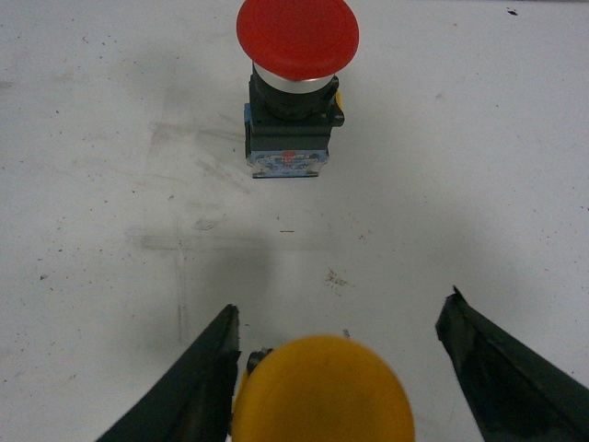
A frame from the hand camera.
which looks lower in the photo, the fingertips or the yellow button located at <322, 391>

the yellow button located at <322, 391>

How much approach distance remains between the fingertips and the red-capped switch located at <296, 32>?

2.0 inches

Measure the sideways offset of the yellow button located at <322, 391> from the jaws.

left 0.1 inches

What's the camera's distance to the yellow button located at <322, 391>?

2.9 inches

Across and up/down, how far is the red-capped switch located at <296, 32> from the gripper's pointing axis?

left 0.3 inches, then up 2.6 inches

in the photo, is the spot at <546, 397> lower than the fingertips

yes

